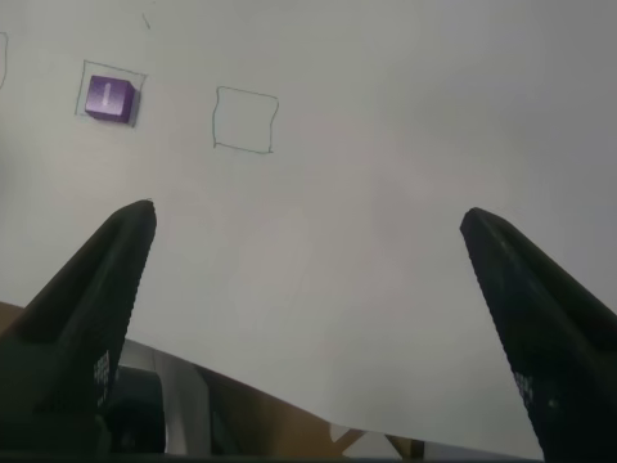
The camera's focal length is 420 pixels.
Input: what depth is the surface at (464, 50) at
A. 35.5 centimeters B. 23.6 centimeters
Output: A
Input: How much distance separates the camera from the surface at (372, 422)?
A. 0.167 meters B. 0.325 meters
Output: B
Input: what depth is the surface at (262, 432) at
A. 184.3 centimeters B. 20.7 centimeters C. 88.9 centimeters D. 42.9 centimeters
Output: C
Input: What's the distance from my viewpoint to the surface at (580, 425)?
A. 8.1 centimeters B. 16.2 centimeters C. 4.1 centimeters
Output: A
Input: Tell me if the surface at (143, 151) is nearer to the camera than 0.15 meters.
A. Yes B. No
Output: B
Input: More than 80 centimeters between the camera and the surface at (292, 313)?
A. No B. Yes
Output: A
